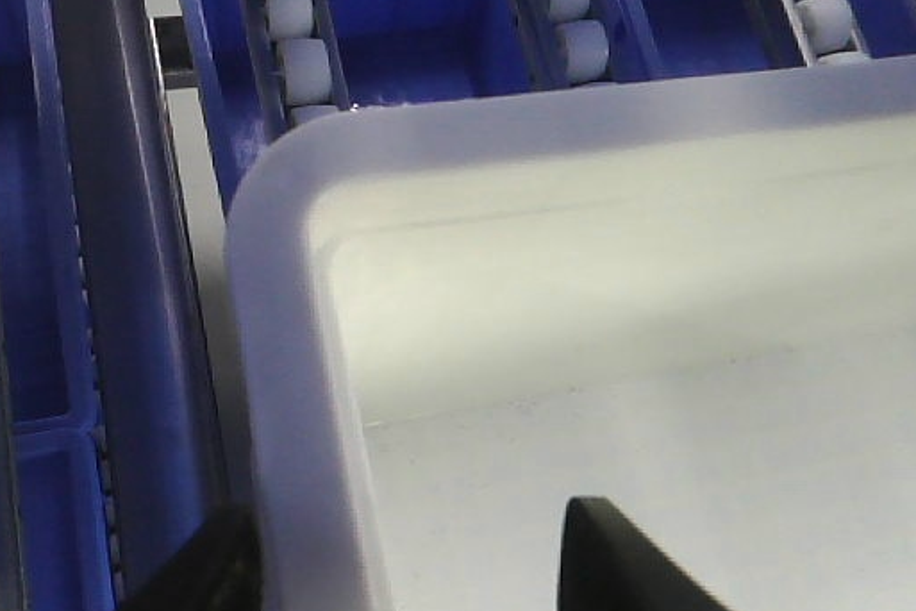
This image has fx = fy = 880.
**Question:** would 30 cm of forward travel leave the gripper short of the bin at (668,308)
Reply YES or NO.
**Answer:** NO

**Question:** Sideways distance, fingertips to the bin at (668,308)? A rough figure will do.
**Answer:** right by 8 cm

